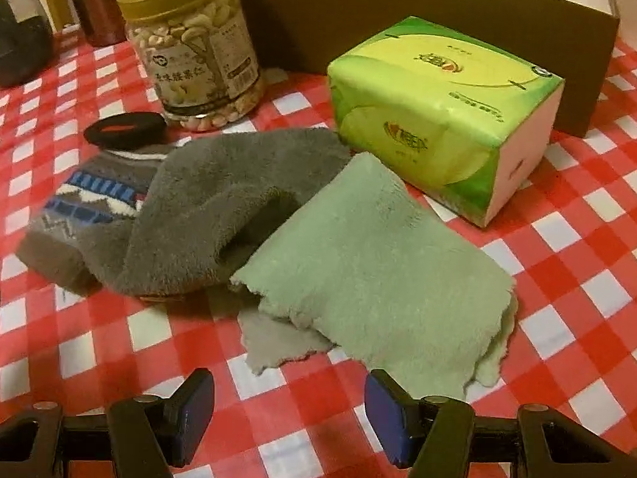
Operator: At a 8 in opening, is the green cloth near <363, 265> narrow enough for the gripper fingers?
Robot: yes
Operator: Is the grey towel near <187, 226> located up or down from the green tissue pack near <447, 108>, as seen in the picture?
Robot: down
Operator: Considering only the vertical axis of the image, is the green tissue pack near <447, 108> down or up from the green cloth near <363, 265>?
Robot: up
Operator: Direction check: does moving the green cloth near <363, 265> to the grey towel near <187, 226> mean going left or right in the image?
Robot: left
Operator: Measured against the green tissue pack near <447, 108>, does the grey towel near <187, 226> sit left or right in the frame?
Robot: left
